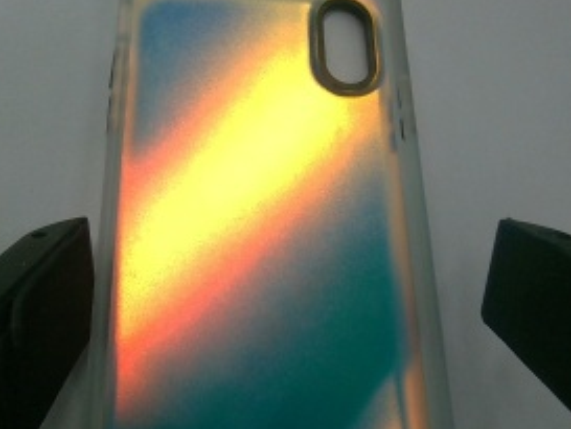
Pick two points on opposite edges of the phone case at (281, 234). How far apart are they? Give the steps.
True span ≈ 8.0 cm
Opposite edges: (101, 234), (427, 234)
Apparent span = 427 - 101 = 326 px
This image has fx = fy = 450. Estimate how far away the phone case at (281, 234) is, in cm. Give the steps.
Depth = focal length · true span / apparent span = 450 · 8.0 / 326 = 11.0 cm
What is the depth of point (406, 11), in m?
0.134
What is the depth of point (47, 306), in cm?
7.1
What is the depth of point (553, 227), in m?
0.118
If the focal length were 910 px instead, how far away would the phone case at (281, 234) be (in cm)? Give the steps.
Depth = focal length · true span / apparent span = 910 · 8.0 / 326 = 22.3 cm
